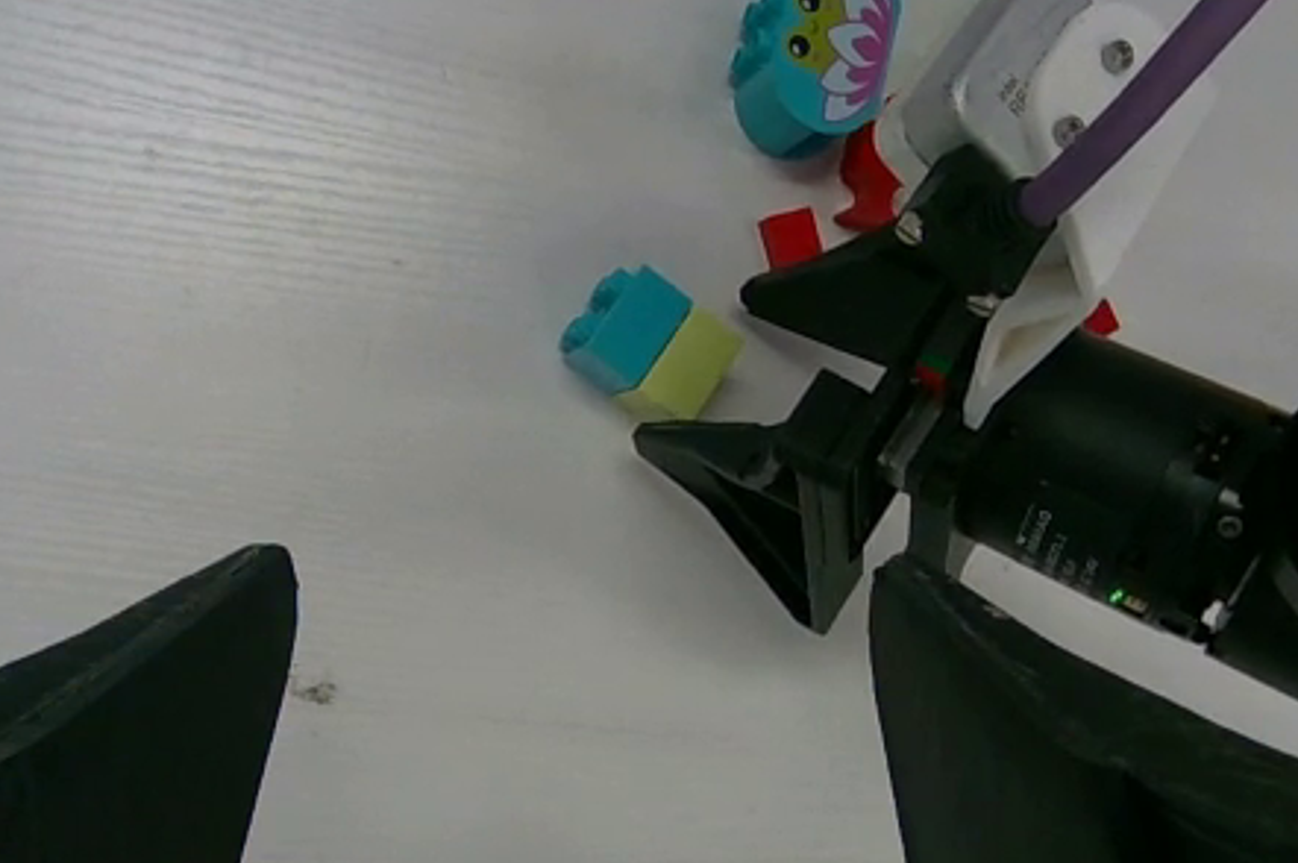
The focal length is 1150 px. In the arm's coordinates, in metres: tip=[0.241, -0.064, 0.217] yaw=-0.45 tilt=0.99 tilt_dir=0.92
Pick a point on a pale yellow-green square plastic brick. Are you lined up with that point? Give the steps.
Pale yellow-green square plastic brick: at (682, 380)
Going straight down, the gripper lands at: (404, 547)
Error right in the picture ≈ 0.076 m
Error up in the picture ≈ 0.049 m
Picture right, in the arm's axes = (cos(yaw), sin(yaw)) = (cos(-0.45), sin(-0.45)) = (0.900, -0.435)
Picture up, in the arm's axes = (-sin(yaw), cos(yaw)) = (0.435, 0.900)
Move = error right · picture right + error up · picture up = 0.076 · (0.900, -0.435) + 0.049 · (0.435, 0.900) = (0.090, 0.011) m
Target = tip + move = (0.241, -0.064) + (0.090, 0.011) = (0.331, -0.053) m
Distance to move = √(0.090² + 0.011²) = 0.091 m
Lined up (within 0.02 m)? 0.091 ≥ 0.02, so no
